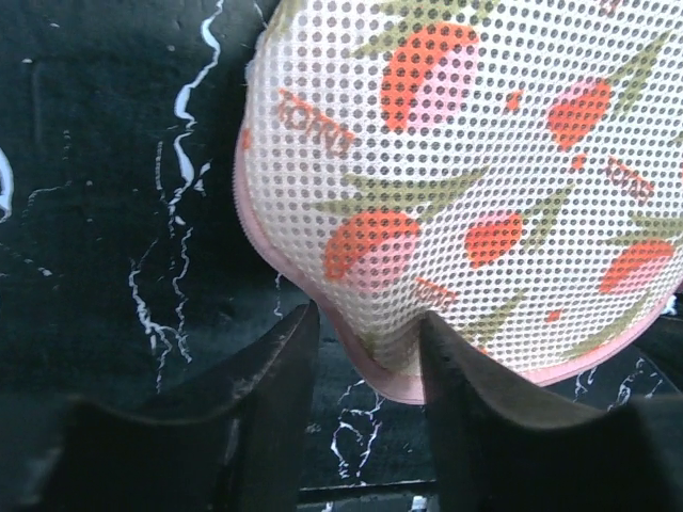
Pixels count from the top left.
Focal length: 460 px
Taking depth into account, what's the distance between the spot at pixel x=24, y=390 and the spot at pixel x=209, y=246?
84 millimetres.
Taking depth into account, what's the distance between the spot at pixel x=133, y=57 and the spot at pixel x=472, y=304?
127 millimetres.
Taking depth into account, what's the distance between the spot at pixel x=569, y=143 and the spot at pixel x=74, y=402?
136 millimetres.
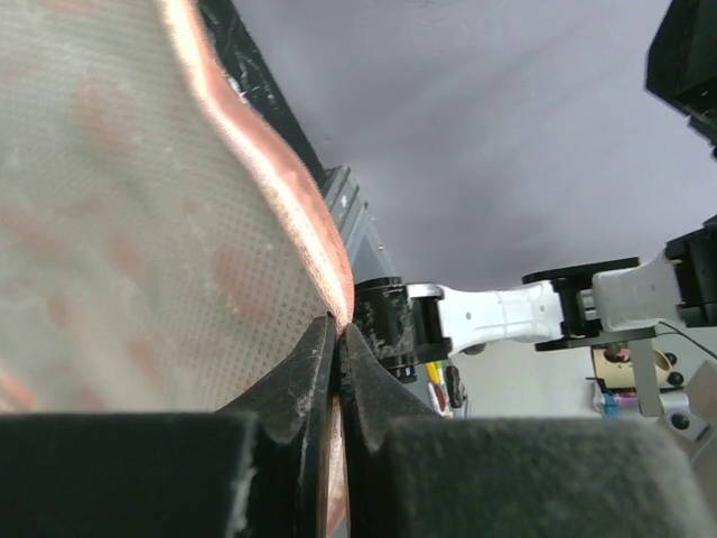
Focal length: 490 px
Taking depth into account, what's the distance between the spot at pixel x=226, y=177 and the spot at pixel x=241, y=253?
23 millimetres.
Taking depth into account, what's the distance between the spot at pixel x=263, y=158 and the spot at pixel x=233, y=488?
116 millimetres.
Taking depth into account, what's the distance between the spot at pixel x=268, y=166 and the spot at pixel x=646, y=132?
572 millimetres.
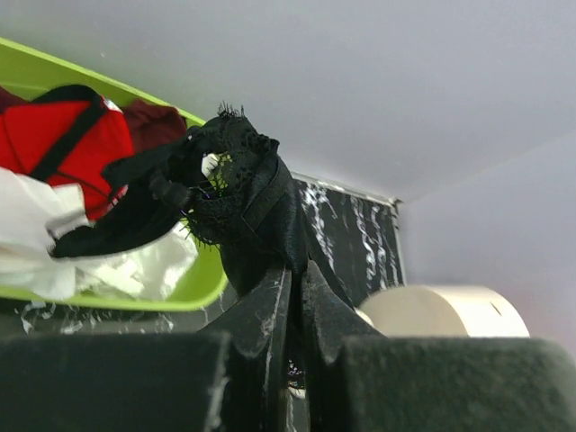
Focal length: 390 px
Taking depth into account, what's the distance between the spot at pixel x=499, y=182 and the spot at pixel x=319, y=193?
375 millimetres.
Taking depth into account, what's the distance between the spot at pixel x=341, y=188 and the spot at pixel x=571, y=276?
451 millimetres.
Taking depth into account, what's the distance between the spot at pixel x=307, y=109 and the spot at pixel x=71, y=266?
401 millimetres.
